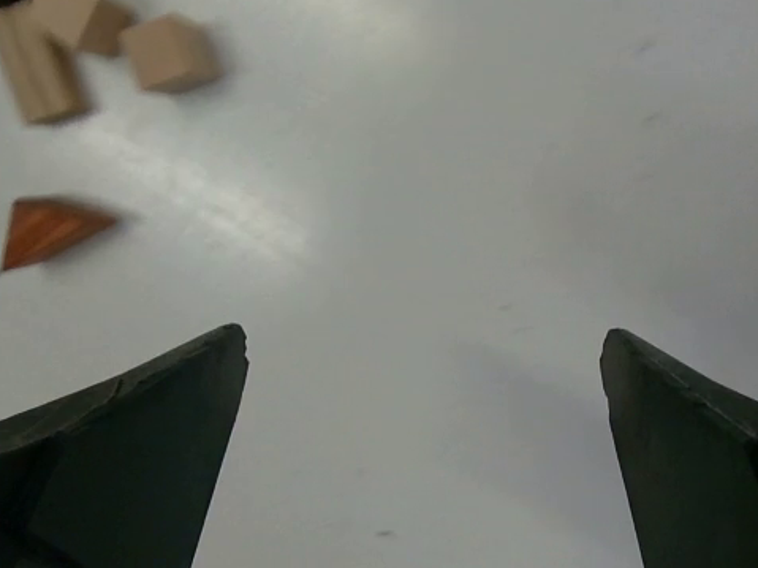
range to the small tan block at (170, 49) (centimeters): 30
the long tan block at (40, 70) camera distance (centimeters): 32
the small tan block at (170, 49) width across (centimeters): 4
